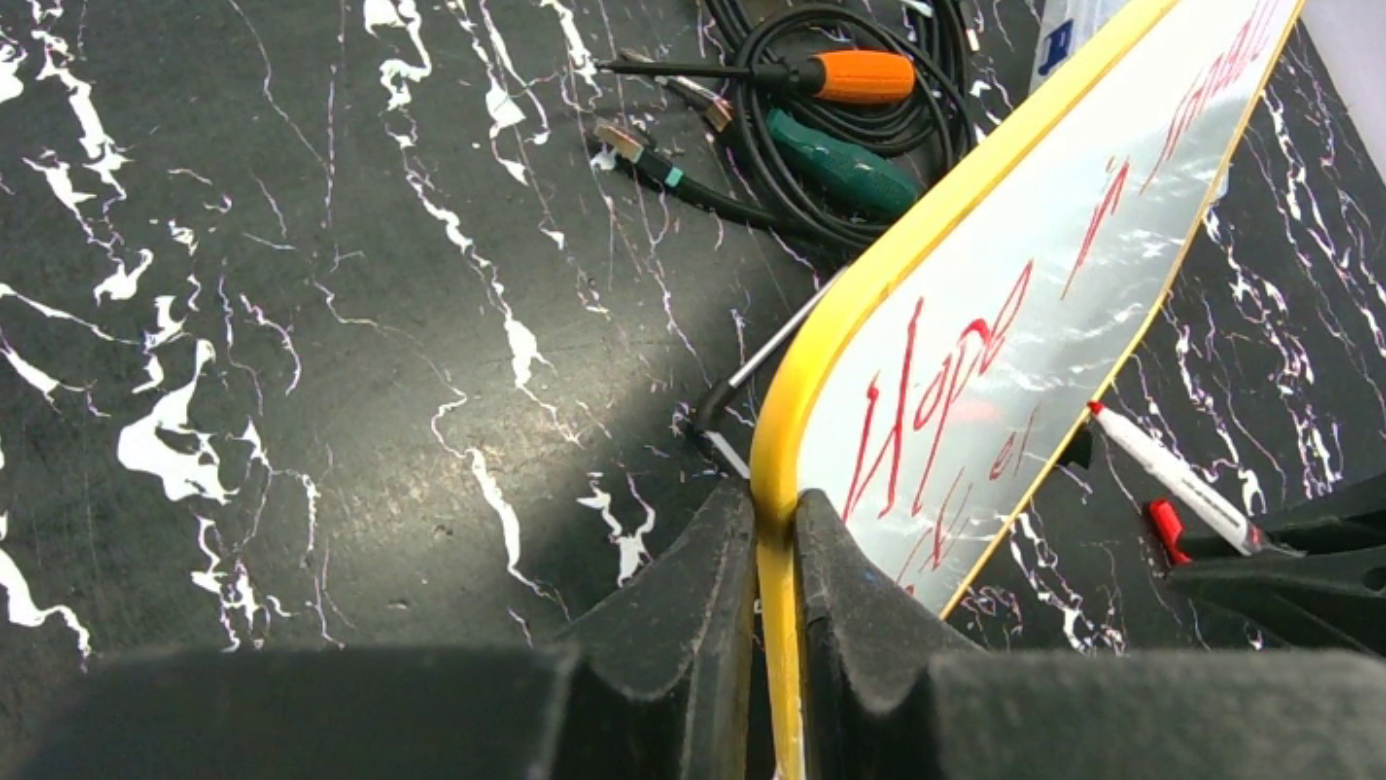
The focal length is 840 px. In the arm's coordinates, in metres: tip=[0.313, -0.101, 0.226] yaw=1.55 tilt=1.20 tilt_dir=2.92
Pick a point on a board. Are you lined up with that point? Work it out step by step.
Board: pixel (912, 349)
Going straight down, the gripper lands at: (534, 574)
Error right in the picture: about 0.020 m
Error up in the picture: about 0.025 m
Picture right, in the arm's axes = (cos(yaw), sin(yaw)) = (cos(1.55), sin(1.55)) = (0.021, 1.000)
Picture up, in the arm's axes = (-sin(yaw), cos(yaw)) = (-1.000, 0.021)
Move = error right * picture right + error up * picture up = 0.020 * (0.021, 1.000) + 0.025 * (-1.000, 0.021) = (-0.025, 0.021) m
Target = tip + move = (0.313, -0.101) + (-0.025, 0.021) = (0.288, -0.080) m
Length of the move = sqrt((-0.025)^2 + 0.021^2) = 0.033 m
Lined up (within 0.02 m)? 0.033 >= 0.02, so no
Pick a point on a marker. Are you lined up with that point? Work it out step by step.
Marker: pixel (1192, 487)
Going straight down, the gripper lands at: (534, 574)
Error right in the picture: about 0.196 m
Error up in the picture: about 0.027 m
Picture right, in the arm's axes = (cos(yaw), sin(yaw)) = (cos(1.55), sin(1.55)) = (0.021, 1.000)
Picture up, in the arm's axes = (-sin(yaw), cos(yaw)) = (-1.000, 0.021)
Move = error right * picture right + error up * picture up = 0.196 * (0.021, 1.000) + 0.027 * (-1.000, 0.021) = (-0.023, 0.197) m
Target = tip + move = (0.313, -0.101) + (-0.023, 0.197) = (0.290, 0.096) m
Length of the move = sqrt((-0.023)^2 + 0.197^2) = 0.198 m
Lined up (within 0.02 m)? 0.198 >= 0.02, so no
